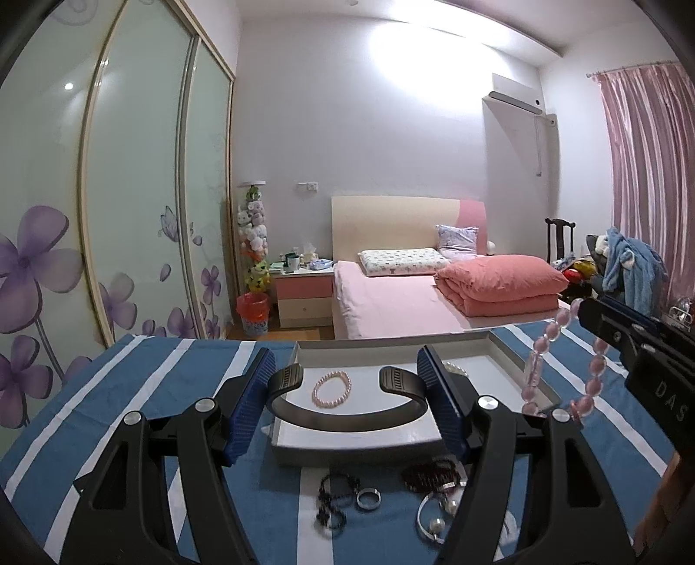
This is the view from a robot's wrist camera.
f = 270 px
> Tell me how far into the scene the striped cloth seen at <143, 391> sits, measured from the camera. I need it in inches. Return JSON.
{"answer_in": 11.2}
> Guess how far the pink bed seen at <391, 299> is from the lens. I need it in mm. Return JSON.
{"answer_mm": 1483}
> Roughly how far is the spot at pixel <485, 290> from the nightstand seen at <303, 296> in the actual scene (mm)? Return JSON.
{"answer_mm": 1326}
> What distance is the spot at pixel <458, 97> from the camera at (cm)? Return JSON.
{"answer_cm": 202.3}
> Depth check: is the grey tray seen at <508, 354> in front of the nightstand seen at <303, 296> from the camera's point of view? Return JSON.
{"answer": true}
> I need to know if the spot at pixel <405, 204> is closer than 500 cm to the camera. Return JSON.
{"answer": true}
